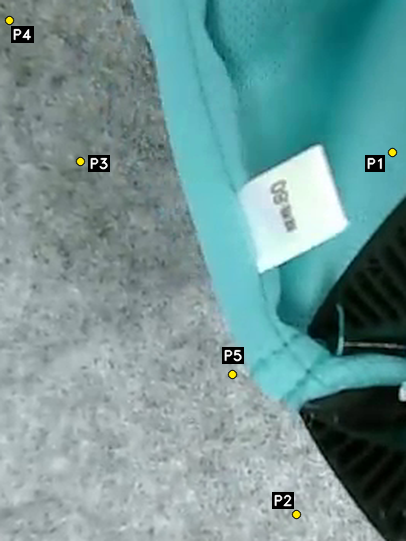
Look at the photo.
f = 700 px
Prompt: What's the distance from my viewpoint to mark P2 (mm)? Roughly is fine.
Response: 167 mm.

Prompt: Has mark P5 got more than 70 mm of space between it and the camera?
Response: Yes.

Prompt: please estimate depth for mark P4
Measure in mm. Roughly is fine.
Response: 160 mm.

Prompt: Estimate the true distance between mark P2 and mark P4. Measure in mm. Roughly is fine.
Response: 132 mm.

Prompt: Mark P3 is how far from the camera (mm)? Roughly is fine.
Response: 161 mm.

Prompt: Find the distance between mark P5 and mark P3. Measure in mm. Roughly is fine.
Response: 61 mm.

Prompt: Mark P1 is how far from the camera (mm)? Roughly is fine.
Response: 148 mm.

